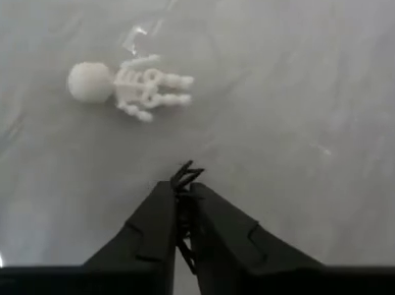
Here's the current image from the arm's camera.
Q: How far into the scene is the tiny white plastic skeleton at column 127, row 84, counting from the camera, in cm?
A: That's 8.4 centimeters.
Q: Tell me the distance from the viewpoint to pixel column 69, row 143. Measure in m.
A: 0.090 meters or so.
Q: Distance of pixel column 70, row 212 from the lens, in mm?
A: Looks like 94 millimeters.
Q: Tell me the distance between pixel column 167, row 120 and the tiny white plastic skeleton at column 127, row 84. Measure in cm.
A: Roughly 1.9 centimeters.
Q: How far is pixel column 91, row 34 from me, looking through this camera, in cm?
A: Pixel column 91, row 34 sits about 8.7 centimeters away.
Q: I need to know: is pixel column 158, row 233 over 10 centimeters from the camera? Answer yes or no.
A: No.
